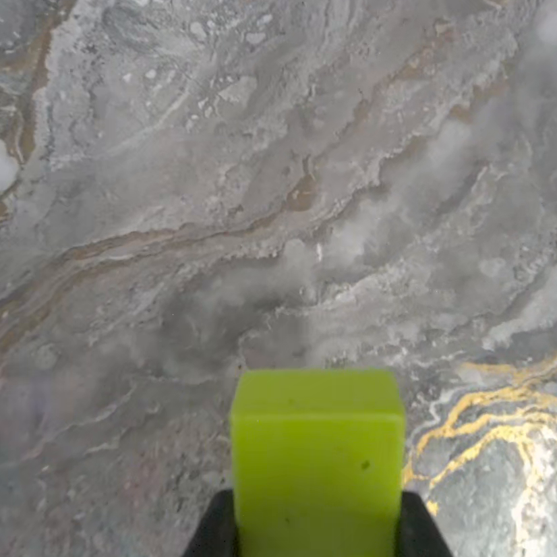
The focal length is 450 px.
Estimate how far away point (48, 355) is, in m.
0.120
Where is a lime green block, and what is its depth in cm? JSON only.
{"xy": [315, 421], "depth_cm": 7.6}
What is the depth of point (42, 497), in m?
0.117
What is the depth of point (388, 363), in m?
0.121
